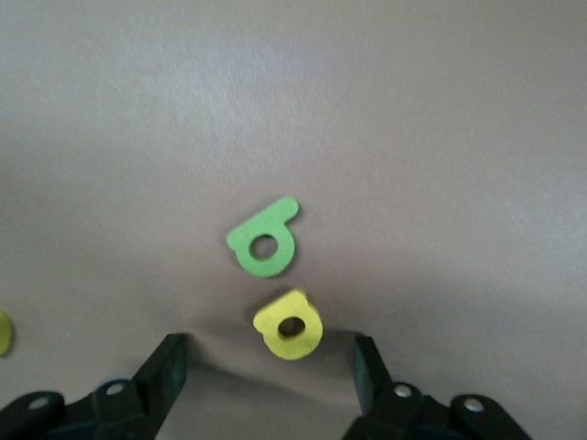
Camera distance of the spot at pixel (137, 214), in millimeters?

150 millimeters

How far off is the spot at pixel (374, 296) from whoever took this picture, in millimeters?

150 millimeters

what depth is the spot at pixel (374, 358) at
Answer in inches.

5.1 inches

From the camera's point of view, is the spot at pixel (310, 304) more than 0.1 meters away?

yes

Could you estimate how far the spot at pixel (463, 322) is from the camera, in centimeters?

15.0 centimeters

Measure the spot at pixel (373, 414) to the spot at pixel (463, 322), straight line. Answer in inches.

2.9 inches

